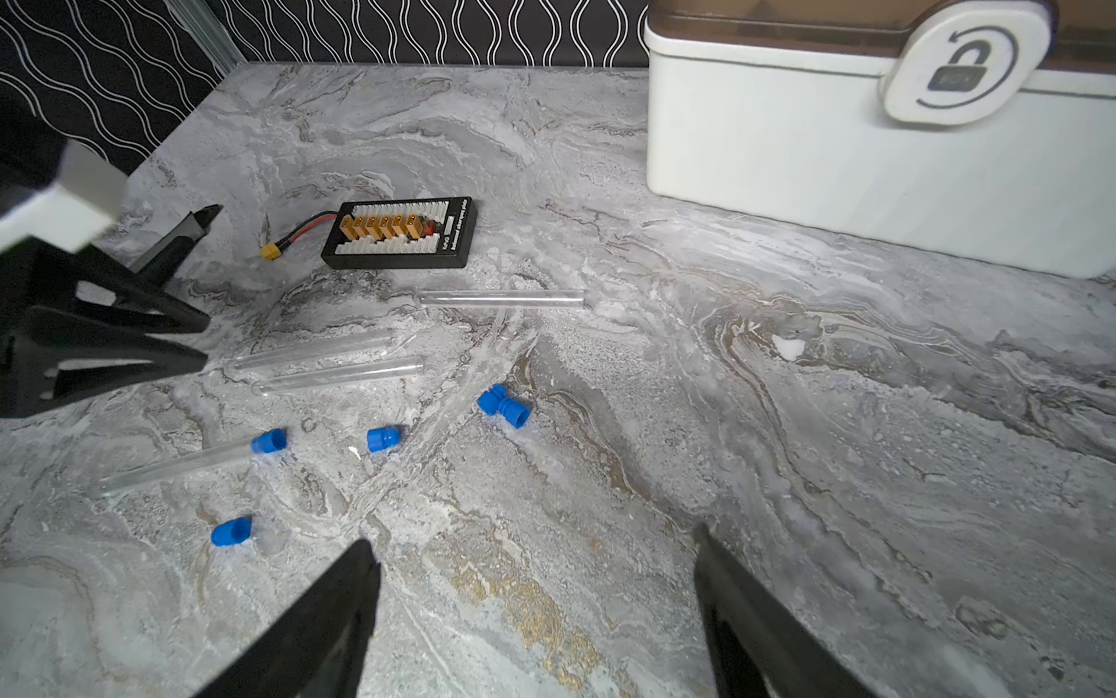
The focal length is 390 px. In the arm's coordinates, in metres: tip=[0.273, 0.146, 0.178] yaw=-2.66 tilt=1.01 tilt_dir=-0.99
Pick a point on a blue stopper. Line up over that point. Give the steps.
Blue stopper: at (234, 531)
Spot straight below the gripper: (582, 581)
Offset right in the picture ≈ -0.244 m
Offset up in the picture ≈ 0.026 m
Picture right, in the arm's axes = (cos(yaw), sin(yaw)) = (cos(-2.66), sin(-2.66)) = (-0.886, -0.463)
Picture up, in the arm's axes = (-sin(yaw), cos(yaw)) = (0.463, -0.886)
Move = offset right * picture right + offset up * picture up = -0.244 * (-0.886, -0.463) + 0.026 * (0.463, -0.886) = (0.228, 0.090) m
Target = tip + move = (0.273, 0.146) + (0.228, 0.090) = (0.501, 0.236) m
Distance to move = sqrt(0.228^2 + 0.090^2) = 0.245 m
Lined up before the move (within 0.02 m)? 0.245 >= 0.02, so no
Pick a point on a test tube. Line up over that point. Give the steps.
Test tube: at (366, 340)
Spot straight below the gripper: (582, 581)
Offset right in the picture ≈ -0.182 m
Offset up in the picture ≈ 0.170 m
Picture right, in the arm's axes = (cos(yaw), sin(yaw)) = (cos(-2.66), sin(-2.66)) = (-0.886, -0.463)
Picture up, in the arm's axes = (-sin(yaw), cos(yaw)) = (0.463, -0.886)
Move = offset right * picture right + offset up * picture up = -0.182 * (-0.886, -0.463) + 0.170 * (0.463, -0.886) = (0.240, -0.066) m
Target = tip + move = (0.273, 0.146) + (0.240, -0.066) = (0.513, 0.080) m
Distance to move = sqrt(0.240^2 + (-0.066)^2) = 0.249 m
Lined up before the move (within 0.02 m)? 0.249 >= 0.02, so no
